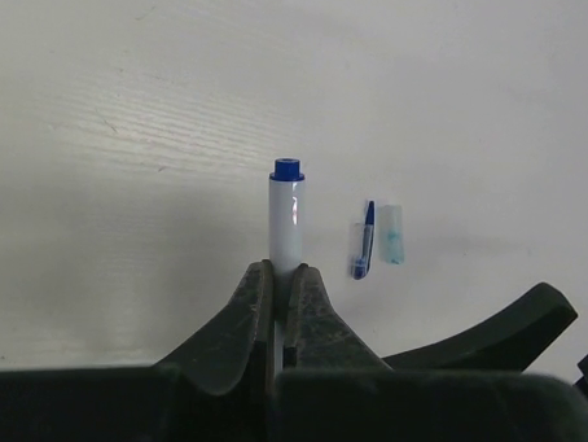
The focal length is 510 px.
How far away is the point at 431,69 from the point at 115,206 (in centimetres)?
23.0

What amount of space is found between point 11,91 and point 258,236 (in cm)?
13.8

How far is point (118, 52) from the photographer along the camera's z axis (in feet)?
0.764

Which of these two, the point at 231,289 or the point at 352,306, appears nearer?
the point at 231,289

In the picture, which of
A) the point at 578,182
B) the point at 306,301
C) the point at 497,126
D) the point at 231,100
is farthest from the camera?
the point at 578,182

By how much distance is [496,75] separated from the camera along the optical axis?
38.7 cm

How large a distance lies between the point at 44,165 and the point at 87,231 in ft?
0.113

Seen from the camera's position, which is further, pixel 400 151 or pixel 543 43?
pixel 543 43

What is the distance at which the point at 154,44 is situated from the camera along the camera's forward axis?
241mm

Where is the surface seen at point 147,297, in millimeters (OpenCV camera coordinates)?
(-73, 38, 254)

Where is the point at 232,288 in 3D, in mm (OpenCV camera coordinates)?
(-34, 37, 280)

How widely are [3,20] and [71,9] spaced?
0.027 m

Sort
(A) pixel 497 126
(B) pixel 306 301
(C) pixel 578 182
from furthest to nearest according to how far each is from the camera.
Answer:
1. (C) pixel 578 182
2. (A) pixel 497 126
3. (B) pixel 306 301

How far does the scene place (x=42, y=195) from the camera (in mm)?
222

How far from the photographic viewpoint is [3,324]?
0.220 m

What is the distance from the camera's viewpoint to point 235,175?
27.3cm

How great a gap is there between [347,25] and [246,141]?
99 millimetres

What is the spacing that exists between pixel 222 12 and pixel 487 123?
22.9 cm

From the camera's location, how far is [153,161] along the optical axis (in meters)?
0.248

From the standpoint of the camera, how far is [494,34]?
0.380 meters

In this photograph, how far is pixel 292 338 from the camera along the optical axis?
0.091 metres

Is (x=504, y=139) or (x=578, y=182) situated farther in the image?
(x=578, y=182)

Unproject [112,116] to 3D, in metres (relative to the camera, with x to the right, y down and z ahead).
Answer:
(-0.084, -0.048, 0.235)
